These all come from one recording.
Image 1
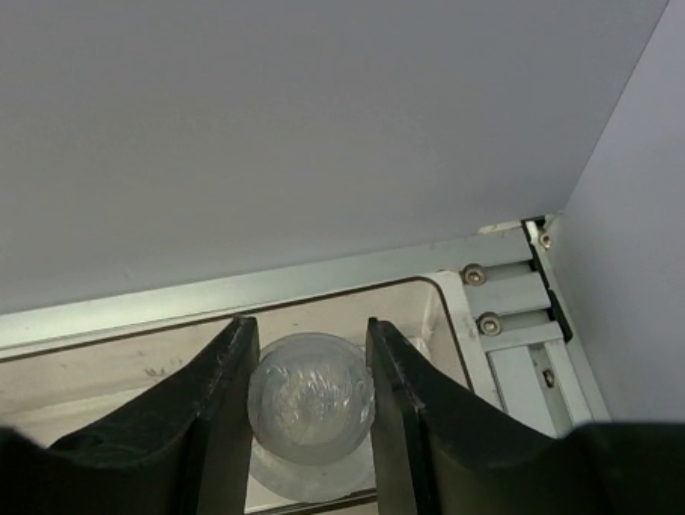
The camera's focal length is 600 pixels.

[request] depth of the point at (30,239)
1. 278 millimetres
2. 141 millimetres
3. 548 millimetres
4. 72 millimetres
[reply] 1.
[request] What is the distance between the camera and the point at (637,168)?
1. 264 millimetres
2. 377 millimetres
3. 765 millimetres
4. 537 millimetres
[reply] 1.
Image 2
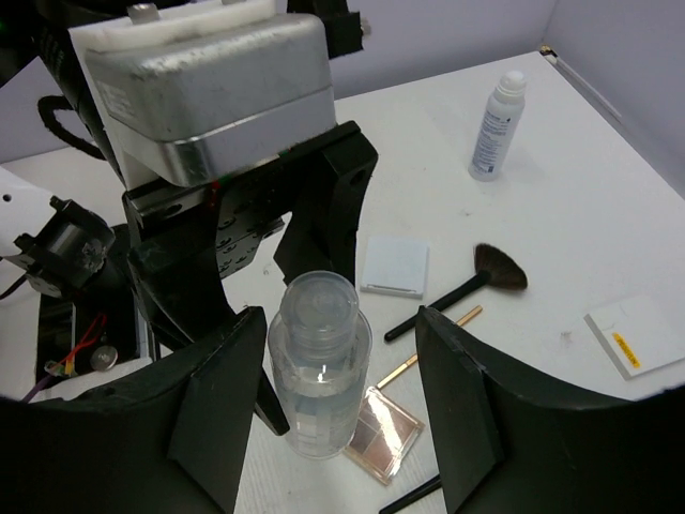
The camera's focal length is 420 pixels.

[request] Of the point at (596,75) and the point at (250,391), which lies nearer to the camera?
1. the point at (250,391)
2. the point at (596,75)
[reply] 1.
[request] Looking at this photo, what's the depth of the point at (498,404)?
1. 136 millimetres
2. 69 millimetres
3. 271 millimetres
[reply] 2.
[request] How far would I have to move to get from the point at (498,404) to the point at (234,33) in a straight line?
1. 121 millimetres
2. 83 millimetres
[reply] 2.
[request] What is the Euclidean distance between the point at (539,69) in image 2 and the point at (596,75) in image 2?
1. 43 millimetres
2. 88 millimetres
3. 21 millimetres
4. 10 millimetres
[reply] 2.
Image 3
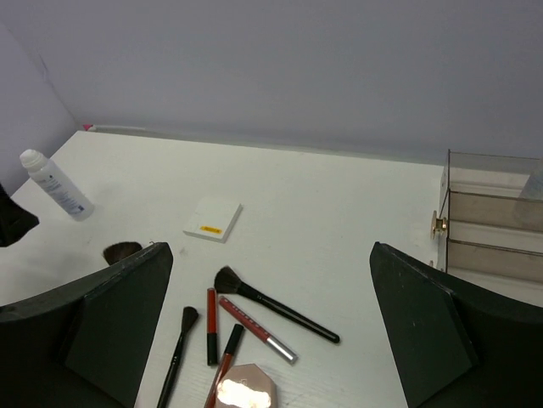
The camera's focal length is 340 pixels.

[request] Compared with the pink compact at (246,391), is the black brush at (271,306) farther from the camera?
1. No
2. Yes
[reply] 2.
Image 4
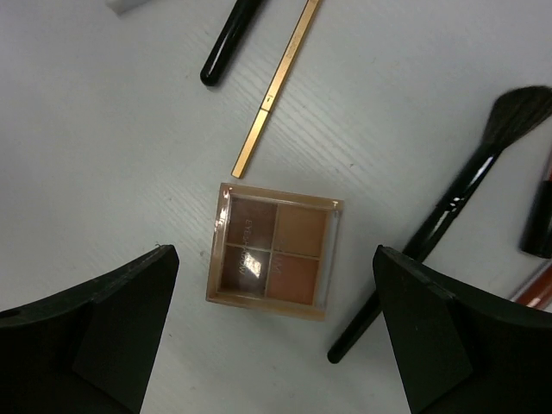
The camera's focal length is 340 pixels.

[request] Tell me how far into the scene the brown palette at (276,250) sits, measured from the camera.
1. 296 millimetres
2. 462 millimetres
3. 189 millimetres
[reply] 3.
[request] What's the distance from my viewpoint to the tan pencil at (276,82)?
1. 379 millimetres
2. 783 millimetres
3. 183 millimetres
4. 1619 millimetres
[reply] 3.
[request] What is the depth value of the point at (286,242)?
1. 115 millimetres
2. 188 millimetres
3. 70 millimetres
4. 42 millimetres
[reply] 2.
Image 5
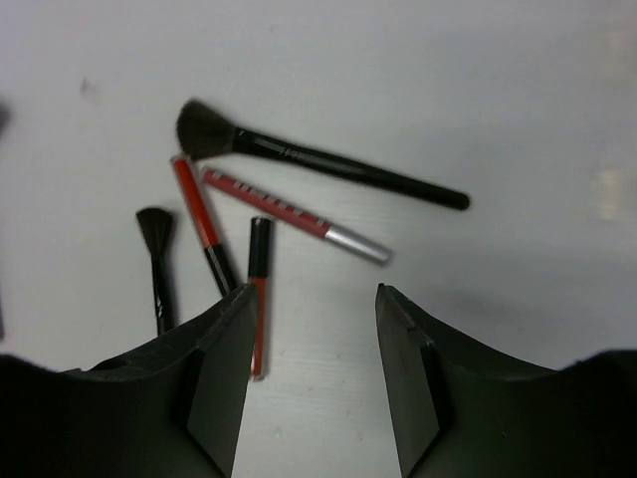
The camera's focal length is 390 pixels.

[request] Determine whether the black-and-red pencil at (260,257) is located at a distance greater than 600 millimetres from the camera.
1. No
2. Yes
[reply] 1.
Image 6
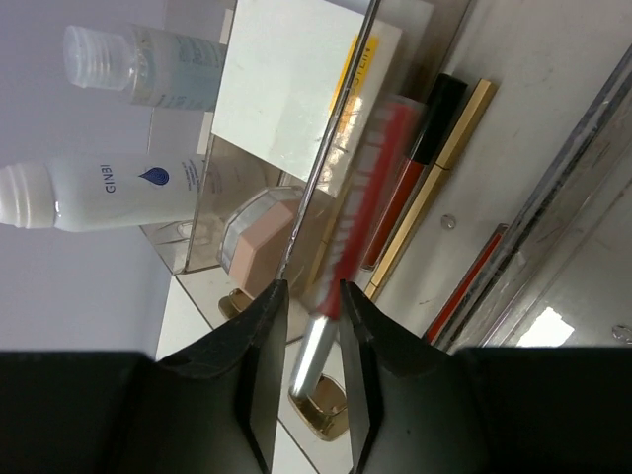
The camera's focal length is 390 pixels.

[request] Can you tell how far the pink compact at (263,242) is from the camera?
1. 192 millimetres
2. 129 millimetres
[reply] 1.
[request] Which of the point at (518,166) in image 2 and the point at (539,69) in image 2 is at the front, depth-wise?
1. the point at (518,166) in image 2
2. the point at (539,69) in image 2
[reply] 1.
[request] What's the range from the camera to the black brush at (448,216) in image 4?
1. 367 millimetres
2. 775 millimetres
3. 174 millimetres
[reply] 3.
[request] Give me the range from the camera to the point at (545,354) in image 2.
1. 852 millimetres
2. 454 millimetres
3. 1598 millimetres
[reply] 2.
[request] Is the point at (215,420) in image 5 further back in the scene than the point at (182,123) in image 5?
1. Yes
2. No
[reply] 2.
